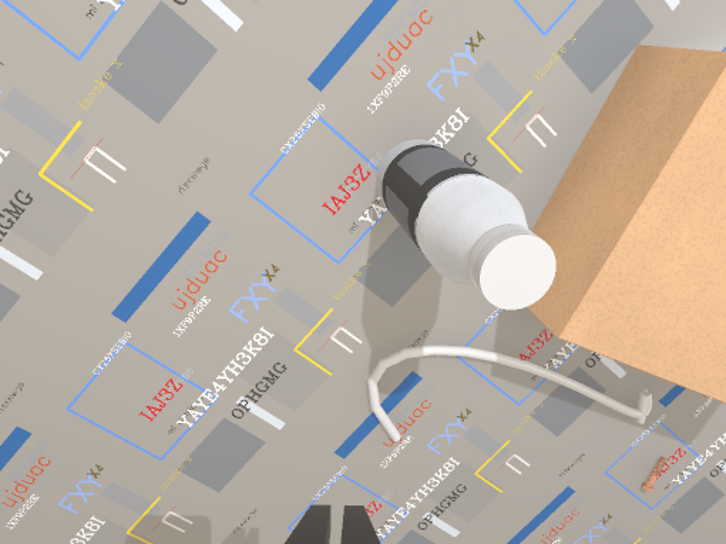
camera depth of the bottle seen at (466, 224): 24.9 cm
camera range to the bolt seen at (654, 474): 48.4 cm
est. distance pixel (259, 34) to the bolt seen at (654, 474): 42.5 cm
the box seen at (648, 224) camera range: 31.3 cm
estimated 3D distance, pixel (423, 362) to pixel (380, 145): 14.6 cm
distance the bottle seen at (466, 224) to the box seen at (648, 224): 12.0 cm
